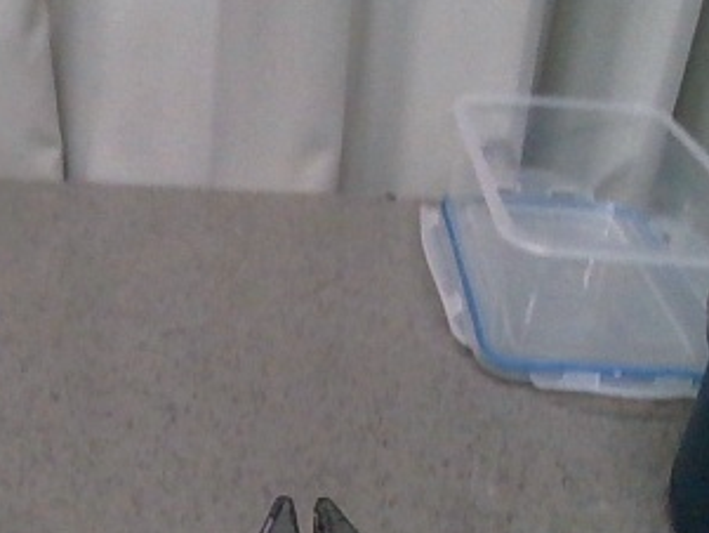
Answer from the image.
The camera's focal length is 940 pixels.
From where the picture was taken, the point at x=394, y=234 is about 25 inches away.
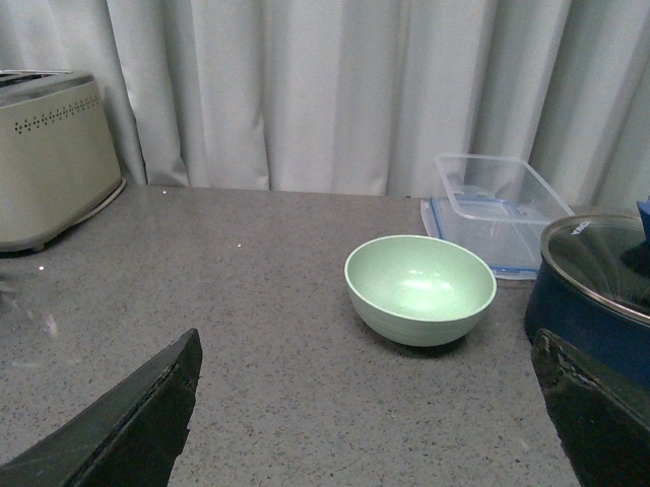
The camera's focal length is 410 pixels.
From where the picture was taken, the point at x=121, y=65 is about 23 inches away.
